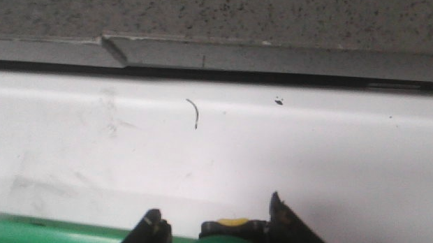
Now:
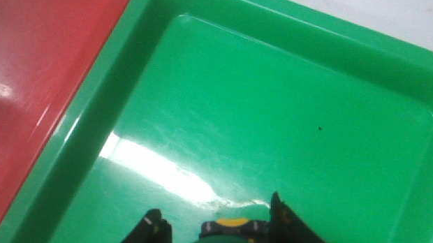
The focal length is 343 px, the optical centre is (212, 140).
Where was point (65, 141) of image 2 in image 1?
out of view
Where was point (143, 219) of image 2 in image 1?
on the gripper
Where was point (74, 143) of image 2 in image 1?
out of view
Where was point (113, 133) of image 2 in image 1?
out of view
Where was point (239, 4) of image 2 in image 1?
[5, 240]
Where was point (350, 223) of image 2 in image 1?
out of view
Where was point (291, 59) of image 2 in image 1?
out of view
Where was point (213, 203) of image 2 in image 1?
out of view
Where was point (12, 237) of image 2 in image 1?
out of view
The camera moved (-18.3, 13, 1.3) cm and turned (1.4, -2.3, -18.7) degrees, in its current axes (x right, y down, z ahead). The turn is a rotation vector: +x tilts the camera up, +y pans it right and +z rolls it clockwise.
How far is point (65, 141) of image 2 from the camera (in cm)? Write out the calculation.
In image 1: out of view, so can't triangulate
Estimated depth ≈ 24.2 cm
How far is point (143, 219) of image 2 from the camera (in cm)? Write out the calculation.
In image 1: it moves with the camera, so can't triangulate
Estimated depth ≈ 10.4 cm
